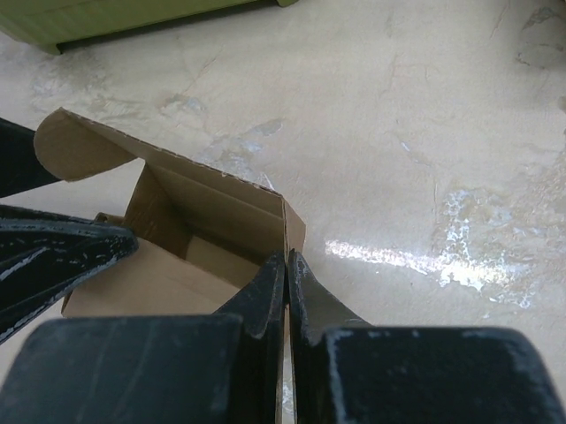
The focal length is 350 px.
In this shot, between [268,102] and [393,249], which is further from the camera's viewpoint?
[268,102]

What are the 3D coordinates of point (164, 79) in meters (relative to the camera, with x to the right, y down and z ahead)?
(-0.121, -0.133, 0.335)

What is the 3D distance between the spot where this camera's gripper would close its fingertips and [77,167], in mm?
113

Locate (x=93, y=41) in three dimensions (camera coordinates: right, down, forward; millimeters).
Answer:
(-206, -185, 360)

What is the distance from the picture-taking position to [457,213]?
10.36 inches

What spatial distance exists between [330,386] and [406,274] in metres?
0.242

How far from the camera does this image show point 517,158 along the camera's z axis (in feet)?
0.867

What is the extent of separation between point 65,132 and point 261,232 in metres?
0.112

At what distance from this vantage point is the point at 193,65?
33.3 centimetres

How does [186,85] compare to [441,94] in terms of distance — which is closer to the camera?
[441,94]

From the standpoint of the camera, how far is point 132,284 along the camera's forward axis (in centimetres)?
18.1

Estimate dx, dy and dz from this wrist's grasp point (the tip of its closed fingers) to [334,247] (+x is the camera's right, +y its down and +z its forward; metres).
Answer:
(0.036, 0.006, 0.124)

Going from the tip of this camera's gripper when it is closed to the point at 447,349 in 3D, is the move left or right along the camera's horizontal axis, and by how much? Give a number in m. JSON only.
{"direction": "right", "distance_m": 0.016}

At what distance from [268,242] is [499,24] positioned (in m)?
0.271

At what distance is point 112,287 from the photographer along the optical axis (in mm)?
182

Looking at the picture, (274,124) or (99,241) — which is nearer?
(99,241)

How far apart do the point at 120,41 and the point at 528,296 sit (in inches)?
16.97

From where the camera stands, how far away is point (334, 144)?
0.292 m

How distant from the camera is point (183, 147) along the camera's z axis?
0.315 metres

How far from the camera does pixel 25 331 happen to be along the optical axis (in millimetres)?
301

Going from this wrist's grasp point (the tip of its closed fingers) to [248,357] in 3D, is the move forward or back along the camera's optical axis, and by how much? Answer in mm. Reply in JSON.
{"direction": "back", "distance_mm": 105}

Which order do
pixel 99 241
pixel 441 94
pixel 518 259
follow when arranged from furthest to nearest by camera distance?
pixel 441 94 > pixel 518 259 > pixel 99 241

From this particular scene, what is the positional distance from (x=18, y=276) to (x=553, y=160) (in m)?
0.333

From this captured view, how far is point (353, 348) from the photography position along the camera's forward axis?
1.26 inches

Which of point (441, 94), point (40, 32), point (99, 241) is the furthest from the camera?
point (40, 32)

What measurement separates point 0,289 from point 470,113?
1.027ft

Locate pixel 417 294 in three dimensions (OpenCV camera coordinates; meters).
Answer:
(0.094, 0.057, 0.256)
